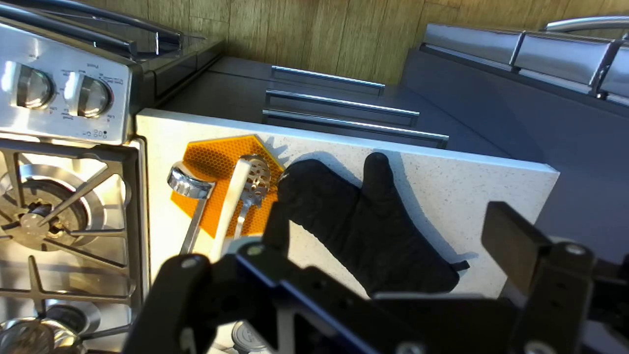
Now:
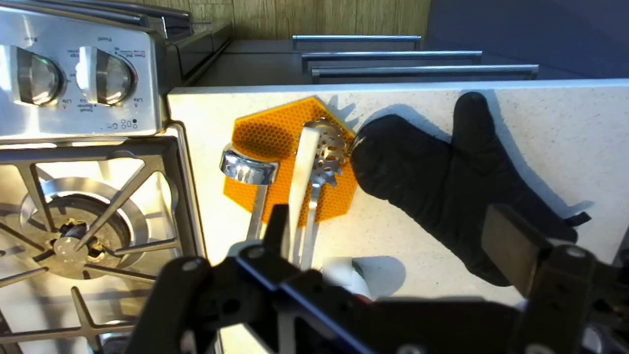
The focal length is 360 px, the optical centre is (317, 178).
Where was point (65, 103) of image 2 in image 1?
[51, 110]
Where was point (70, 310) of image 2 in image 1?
[24, 275]
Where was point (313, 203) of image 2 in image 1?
[242, 219]
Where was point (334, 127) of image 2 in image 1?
[265, 162]
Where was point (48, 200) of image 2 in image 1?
[23, 181]
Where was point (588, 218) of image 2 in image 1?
[468, 266]
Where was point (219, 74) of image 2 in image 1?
[196, 93]
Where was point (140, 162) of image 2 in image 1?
[103, 164]
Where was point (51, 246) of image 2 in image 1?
[18, 218]
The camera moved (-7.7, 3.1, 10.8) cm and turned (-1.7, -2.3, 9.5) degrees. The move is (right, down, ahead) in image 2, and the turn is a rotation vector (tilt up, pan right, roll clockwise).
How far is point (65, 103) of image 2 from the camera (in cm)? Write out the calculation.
Match in image 1: (51, 110)
Lens distortion: small
Without the rotation = (51, 110) rotated by (1.7, 2.3, -9.5) degrees = (63, 144)
Shift in y = 144 − 103 = 41 px
Pixels from centre = 144 − 178 = -34 px
Depth = (focal length × move down − pixels from centre × move ahead) / shift = (360 × 3.1 − (-34) × 10.8) / 41 = (1116 − (-367.2)) / 41 = 1483.2 / 41 = 36.2 cm
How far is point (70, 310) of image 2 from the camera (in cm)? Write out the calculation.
Match in image 1: (24, 275)
Lens distortion: small
Without the rotation = (24, 275) rotated by (1.7, 2.3, -9.5) degrees = (68, 305)
Shift in y = 305 − 310 = -5 px, too small to triangulate
Estimated depth ≈ 50.5 cm
